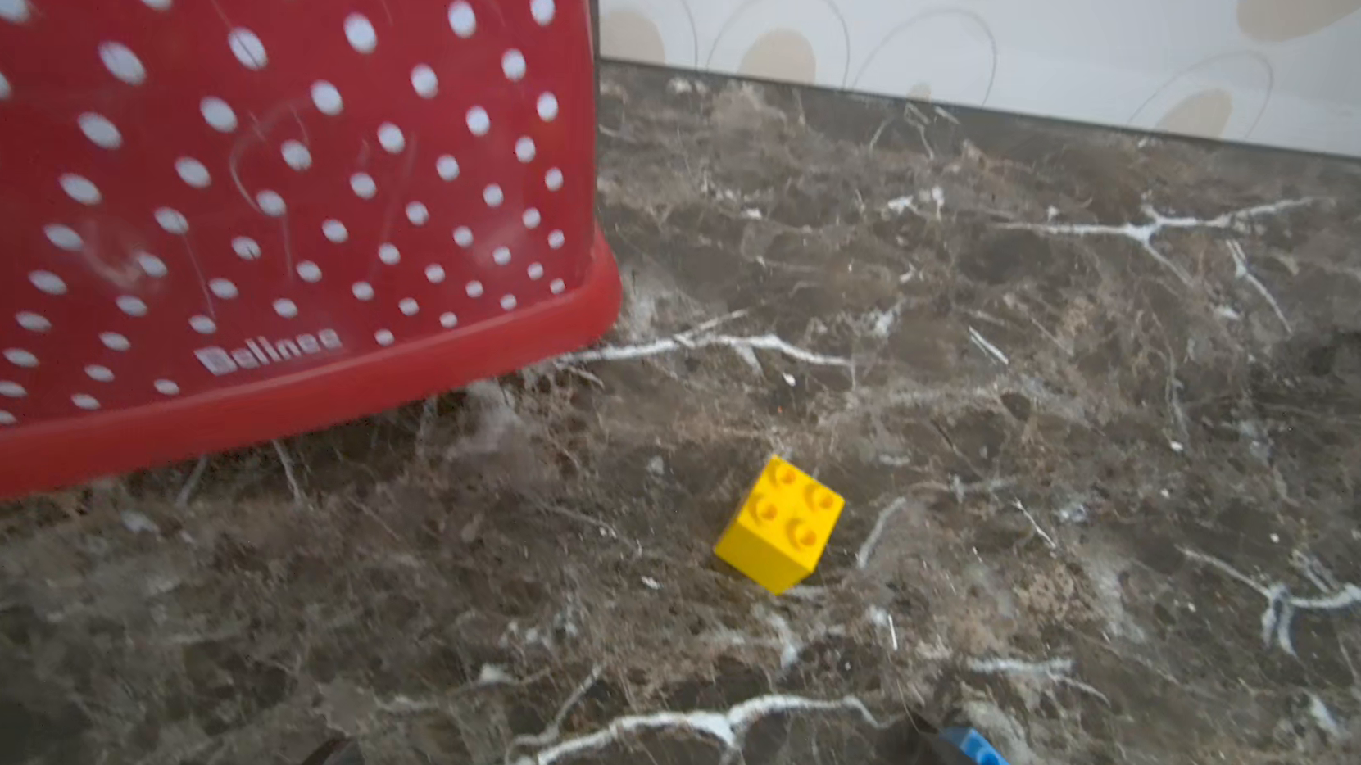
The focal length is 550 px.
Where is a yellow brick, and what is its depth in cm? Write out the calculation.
Pixel: (780, 526)
Edges: (752, 579), (814, 479)
Span in pixels = √((814 - 752)² + (579 - 479)²) = 118 px
Actual span ≈ 4.6 cm
Distance = focal length · actual span / span in pixels = 550 · 4.6 / 118 = 21.4 cm
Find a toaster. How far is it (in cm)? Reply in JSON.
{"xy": [222, 221], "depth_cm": 14.7}
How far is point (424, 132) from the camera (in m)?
0.149
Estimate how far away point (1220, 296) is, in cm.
33.5
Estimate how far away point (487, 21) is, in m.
0.136
